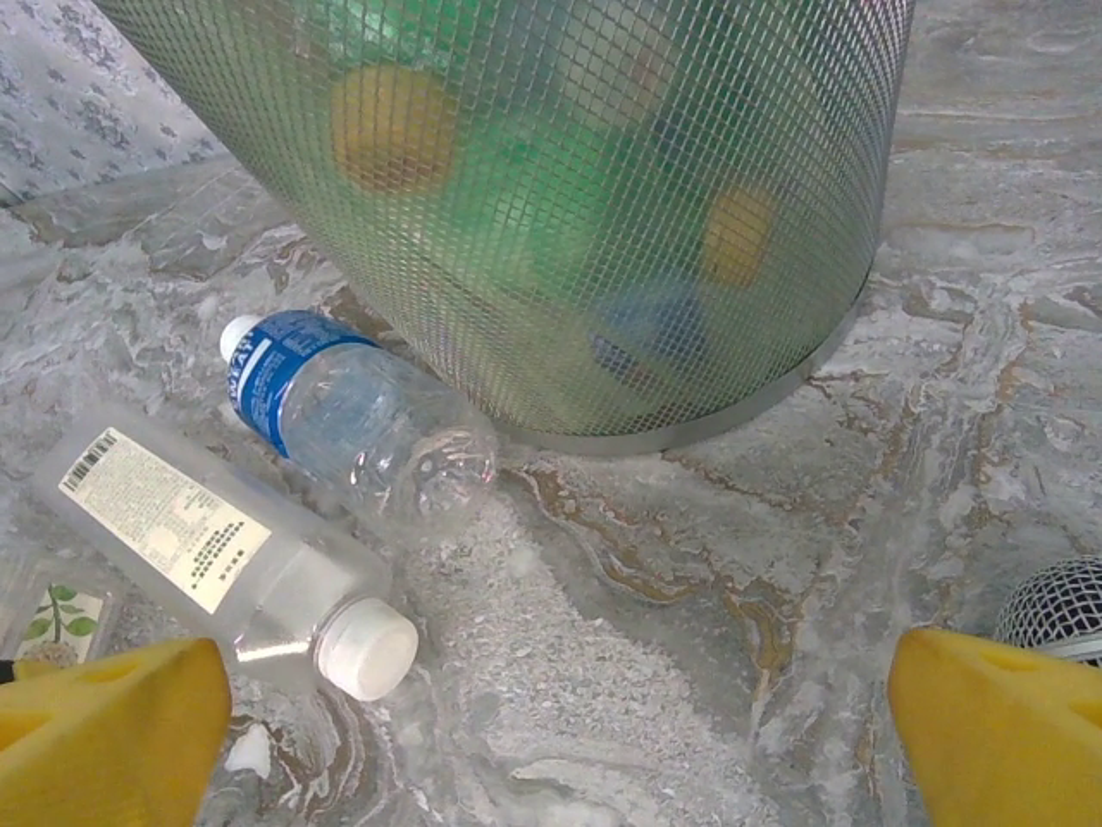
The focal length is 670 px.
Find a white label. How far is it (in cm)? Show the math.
Position in the image: (205, 533)
Edges: (134, 550), (188, 477)
Size in pixels = sqrt((188 - 134)^2 + (550 - 477)^2) = 91 px
Actual size: about 3.3 cm
Depth = focal length * actual size / size in pixels = 670 * 3.3 / 91 = 24.3 cm
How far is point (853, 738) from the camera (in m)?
0.196
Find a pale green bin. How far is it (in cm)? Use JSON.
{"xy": [605, 207], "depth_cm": 16.5}
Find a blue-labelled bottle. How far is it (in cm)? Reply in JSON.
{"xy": [346, 404], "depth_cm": 25.8}
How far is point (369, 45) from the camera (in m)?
0.129
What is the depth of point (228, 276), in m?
0.446
